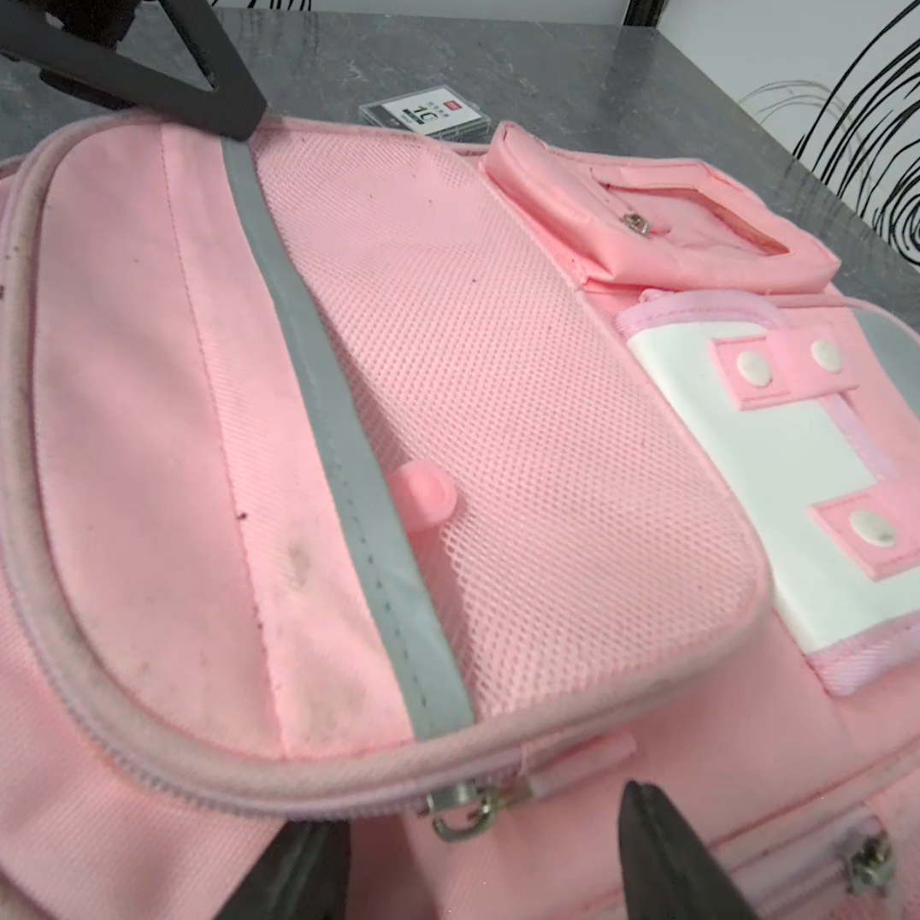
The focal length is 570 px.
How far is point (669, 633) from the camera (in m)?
0.112
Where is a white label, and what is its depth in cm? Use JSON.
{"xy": [433, 109], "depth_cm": 44.7}
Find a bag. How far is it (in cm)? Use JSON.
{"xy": [337, 544], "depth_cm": 9.8}
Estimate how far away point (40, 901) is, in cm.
7.3
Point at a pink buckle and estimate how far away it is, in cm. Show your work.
Location: (906, 522)
Edges: (886, 481), (917, 565)
Span in the image = √((917 − 886)² + (565 − 481)²) = 90 px
True span ≈ 2.7 cm
Depth = focal length × true span ÷ span in the image = 570 × 2.7 ÷ 90 = 17.1 cm
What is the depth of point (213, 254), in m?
0.147
